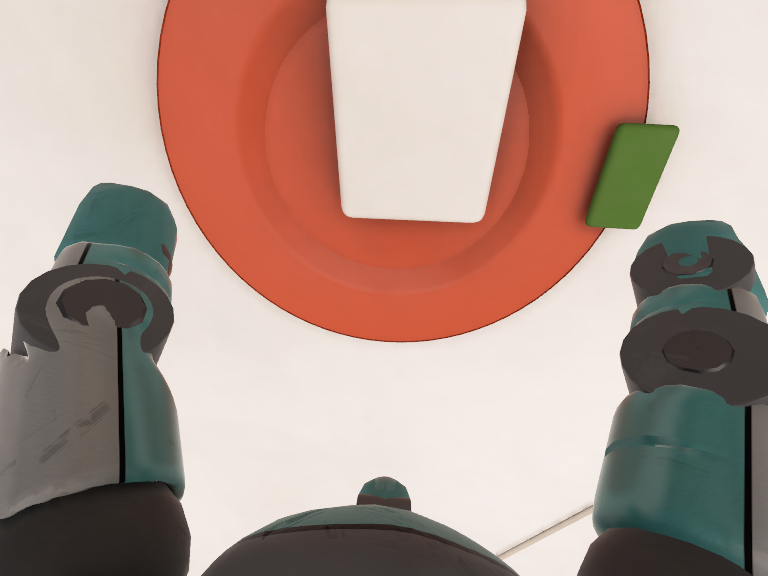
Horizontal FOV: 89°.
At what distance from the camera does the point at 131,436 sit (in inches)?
2.22

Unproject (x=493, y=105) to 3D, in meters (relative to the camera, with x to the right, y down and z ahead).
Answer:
(0.060, -0.101, 0.216)

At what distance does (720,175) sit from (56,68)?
0.460 metres

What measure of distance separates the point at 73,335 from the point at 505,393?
0.392 meters

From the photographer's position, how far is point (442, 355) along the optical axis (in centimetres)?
37.7

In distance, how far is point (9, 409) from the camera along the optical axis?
0.180 ft

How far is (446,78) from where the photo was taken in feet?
0.685

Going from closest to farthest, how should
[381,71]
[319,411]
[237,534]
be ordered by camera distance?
[381,71] < [319,411] < [237,534]

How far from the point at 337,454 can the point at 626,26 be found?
0.471 m

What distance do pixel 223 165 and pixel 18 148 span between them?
6.59 inches

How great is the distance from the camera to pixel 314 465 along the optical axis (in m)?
0.490

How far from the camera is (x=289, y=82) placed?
10.01 inches

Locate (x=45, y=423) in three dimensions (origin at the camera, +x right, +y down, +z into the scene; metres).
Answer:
(-0.046, 0.018, 0.053)

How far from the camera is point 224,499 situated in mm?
549

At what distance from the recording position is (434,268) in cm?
31.7

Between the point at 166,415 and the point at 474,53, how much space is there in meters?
0.212

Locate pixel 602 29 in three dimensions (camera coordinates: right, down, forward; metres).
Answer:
(0.120, -0.142, 0.215)

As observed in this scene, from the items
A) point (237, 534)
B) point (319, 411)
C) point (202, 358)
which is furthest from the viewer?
point (237, 534)

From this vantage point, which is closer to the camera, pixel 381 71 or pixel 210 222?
pixel 381 71

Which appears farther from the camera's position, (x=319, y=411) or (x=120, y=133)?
(x=319, y=411)

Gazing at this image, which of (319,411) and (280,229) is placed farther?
(319,411)

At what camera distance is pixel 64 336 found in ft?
0.202

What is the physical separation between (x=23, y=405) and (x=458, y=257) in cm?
28.2
